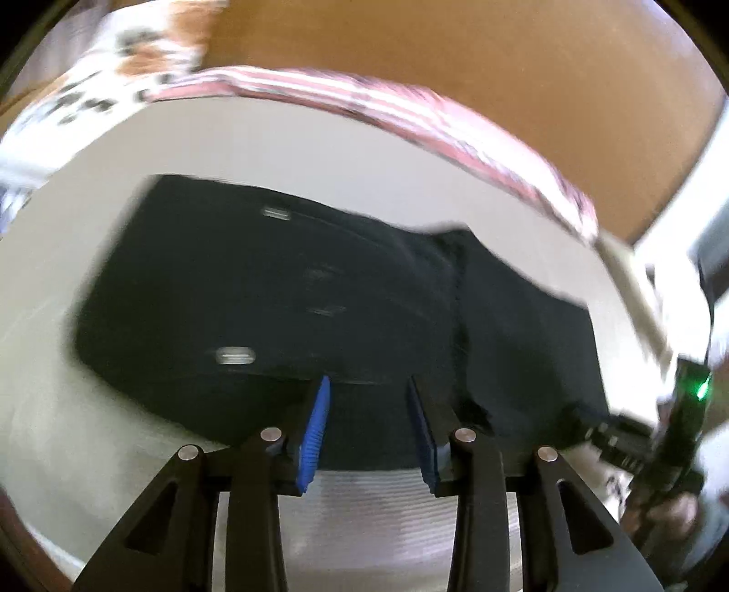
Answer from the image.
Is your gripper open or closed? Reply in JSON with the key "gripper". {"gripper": "open"}
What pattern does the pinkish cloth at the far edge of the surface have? It has a striped, plaid-like pattern in pink and white.
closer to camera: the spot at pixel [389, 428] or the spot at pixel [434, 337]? the spot at pixel [389, 428]
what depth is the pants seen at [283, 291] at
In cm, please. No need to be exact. approximately 19 cm
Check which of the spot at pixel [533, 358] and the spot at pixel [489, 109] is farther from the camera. the spot at pixel [489, 109]
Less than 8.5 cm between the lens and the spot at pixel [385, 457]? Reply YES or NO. NO
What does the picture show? A dark garment lies spread out on a pale surface beneath the gripper, with a pinkish patterned cloth along the far edge and another gripper-like device at the right.
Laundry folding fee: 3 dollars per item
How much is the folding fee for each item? 3 dollars
